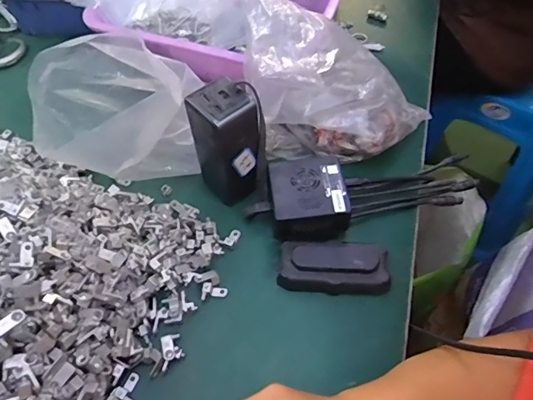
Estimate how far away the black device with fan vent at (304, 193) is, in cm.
46.0
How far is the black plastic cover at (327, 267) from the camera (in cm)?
43.5
